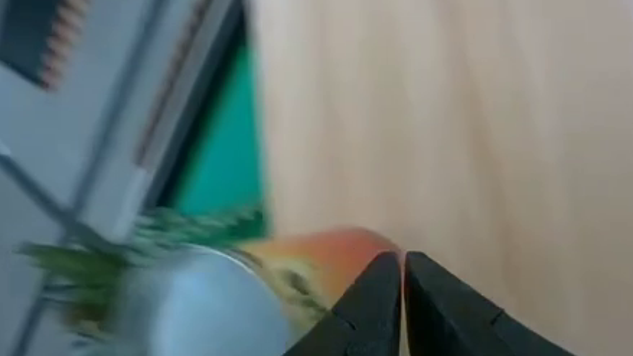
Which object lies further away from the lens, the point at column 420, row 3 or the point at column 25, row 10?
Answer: The point at column 25, row 10
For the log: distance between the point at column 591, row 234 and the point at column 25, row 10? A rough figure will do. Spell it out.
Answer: Two hundred thirty-five centimetres
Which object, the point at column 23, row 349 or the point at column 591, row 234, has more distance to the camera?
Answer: The point at column 23, row 349
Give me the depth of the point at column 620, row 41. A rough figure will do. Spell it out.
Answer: Seventeen centimetres
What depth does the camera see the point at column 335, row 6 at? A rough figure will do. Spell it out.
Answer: Twenty-three centimetres
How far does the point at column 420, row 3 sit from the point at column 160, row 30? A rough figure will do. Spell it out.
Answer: One hundred sixty-two centimetres
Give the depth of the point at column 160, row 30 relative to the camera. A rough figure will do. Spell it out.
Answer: One hundred sixty-six centimetres
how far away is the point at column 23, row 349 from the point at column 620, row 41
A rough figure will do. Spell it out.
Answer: Two hundred thirty-eight centimetres
